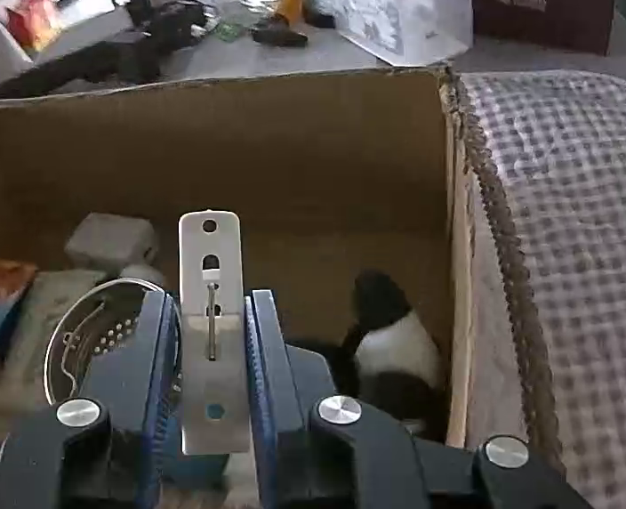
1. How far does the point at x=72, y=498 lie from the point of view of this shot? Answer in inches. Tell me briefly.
The point at x=72, y=498 lies at roughly 2.6 inches from the camera.
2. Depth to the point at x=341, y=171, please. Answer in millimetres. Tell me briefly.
The point at x=341, y=171 appears at a camera distance of 331 millimetres.
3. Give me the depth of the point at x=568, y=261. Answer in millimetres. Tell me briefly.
Looking through the camera, the point at x=568, y=261 is about 343 millimetres away.
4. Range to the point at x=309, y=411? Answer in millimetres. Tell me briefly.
From where the picture was taken, the point at x=309, y=411 is about 84 millimetres away.
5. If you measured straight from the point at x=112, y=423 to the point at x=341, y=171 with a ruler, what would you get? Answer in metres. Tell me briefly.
distance from the point at x=112, y=423 to the point at x=341, y=171 is roughly 0.268 metres
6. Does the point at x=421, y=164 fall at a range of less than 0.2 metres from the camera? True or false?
false
